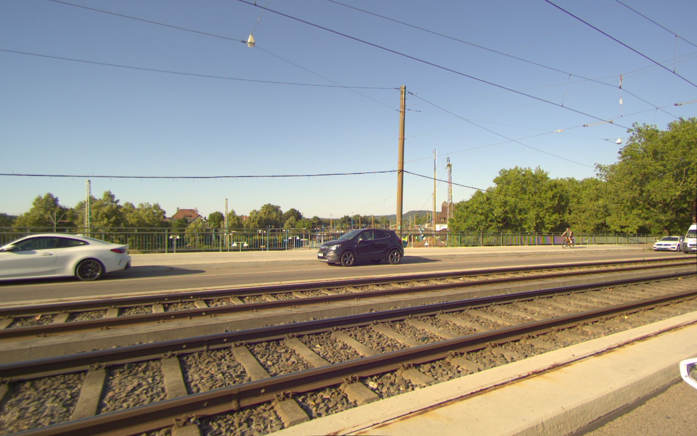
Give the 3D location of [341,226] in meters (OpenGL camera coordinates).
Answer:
(-0.64, -0.37, -22.90)

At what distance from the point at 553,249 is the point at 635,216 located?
3319 centimetres

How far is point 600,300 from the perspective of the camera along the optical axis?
23.1 feet

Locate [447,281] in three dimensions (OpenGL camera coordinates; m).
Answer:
(2.54, -1.54, -9.40)

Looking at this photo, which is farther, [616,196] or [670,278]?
[616,196]

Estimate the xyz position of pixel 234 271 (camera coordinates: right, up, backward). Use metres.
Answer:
(-4.01, -1.69, -12.30)

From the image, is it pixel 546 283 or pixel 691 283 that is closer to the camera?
pixel 546 283

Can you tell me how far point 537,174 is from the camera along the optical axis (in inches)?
3021

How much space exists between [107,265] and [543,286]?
1250 centimetres

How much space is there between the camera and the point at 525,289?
26.8ft

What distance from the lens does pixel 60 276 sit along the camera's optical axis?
11.1 meters

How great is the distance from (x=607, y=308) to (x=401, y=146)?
21.1m

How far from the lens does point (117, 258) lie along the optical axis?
11.3 m

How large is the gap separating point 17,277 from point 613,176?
6202cm

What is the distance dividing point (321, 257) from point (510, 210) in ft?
91.0

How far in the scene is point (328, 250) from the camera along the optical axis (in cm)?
1536

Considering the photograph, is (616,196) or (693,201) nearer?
(616,196)

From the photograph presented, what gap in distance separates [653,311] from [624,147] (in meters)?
54.8

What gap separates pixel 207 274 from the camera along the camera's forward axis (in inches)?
461

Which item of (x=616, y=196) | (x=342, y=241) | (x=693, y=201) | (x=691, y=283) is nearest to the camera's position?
(x=691, y=283)

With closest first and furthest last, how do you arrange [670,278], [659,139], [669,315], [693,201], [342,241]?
[669,315], [670,278], [342,241], [659,139], [693,201]

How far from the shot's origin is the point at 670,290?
27.2ft

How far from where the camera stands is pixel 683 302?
700 cm
